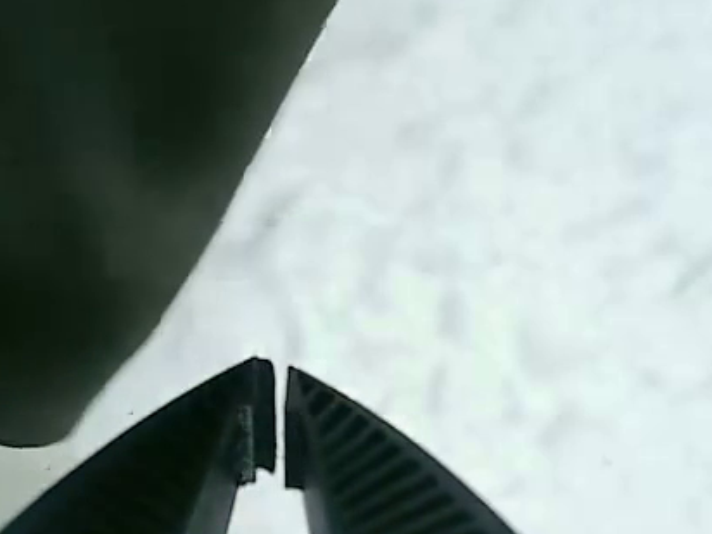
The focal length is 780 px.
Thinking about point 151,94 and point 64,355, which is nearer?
point 151,94

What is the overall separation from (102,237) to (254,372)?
0.201 feet

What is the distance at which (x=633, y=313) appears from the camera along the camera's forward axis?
0.185 meters

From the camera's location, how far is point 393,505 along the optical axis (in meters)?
0.099

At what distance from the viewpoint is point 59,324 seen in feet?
0.598

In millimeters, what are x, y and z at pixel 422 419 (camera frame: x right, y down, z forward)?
(17, 38, 197)

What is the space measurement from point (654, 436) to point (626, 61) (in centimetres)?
9.5

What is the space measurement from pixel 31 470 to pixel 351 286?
0.331 feet

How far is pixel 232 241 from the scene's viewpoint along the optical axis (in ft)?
0.577

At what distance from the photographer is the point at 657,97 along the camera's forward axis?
164mm

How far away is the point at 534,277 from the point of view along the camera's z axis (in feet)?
0.594

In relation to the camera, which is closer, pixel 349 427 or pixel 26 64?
pixel 349 427

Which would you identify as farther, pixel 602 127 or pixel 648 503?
pixel 648 503

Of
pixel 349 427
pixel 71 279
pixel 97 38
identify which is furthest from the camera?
pixel 71 279

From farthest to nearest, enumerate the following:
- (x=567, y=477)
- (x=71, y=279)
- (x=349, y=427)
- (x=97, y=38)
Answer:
(x=567, y=477) → (x=71, y=279) → (x=97, y=38) → (x=349, y=427)

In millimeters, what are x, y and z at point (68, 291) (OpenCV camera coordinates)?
(-67, 6, 179)

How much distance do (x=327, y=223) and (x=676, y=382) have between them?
0.309 ft

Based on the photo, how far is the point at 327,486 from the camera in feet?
0.340

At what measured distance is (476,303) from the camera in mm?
183

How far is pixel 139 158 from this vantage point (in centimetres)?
16.6

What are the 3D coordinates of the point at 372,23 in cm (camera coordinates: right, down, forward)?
(0.3, -4.8, 15.6)

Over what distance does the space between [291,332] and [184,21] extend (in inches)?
2.93

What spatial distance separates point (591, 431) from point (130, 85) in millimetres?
138
